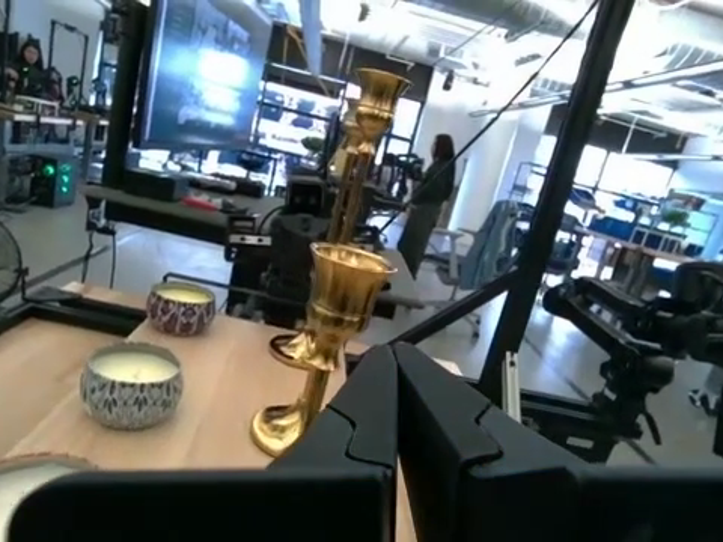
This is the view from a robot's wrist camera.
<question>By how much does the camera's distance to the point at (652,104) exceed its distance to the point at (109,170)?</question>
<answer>Just about 4.11 m.</answer>
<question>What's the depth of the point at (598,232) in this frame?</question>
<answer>Its depth is about 5.16 m.</answer>
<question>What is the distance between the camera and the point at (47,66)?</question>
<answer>Its depth is about 4.82 m.</answer>
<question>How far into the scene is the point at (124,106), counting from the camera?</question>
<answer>Roughly 1.01 m from the viewpoint.</answer>
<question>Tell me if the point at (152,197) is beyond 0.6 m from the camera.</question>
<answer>Yes.</answer>
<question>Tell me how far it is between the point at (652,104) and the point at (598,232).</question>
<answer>1.45 m or so.</answer>
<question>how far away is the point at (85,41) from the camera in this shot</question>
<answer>That's 5.05 m.</answer>
